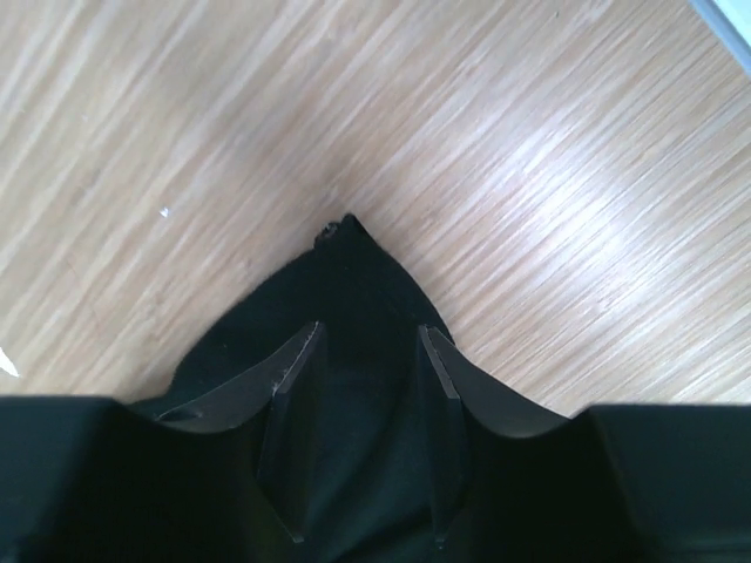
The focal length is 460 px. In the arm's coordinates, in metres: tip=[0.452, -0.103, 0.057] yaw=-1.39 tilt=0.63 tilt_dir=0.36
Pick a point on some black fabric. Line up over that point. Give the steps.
Black fabric: at (369, 503)
Spot straight below the gripper: (382, 302)
Gap right in the image ≈ -0.006 m
Gap up in the image ≈ -0.098 m
Image right, in the arm's axes = (cos(yaw), sin(yaw)) = (cos(-1.39), sin(-1.39)) = (0.180, -0.984)
Image up, in the arm's axes = (-sin(yaw), cos(yaw)) = (0.984, 0.180)
Move = gap right × image right + gap up × image up = -0.006 × (0.180, -0.984) + (-0.098) × (0.984, 0.180) = (-0.098, -0.012) m
New position = tip + move = (0.452, -0.103) + (-0.098, -0.012) = (0.354, -0.115) m
Distance to move = √((-0.098)² + (-0.012)²) = 0.099 m
Lined up to begin with (within 0.02 m)? 0.099 ≥ 0.02, so no
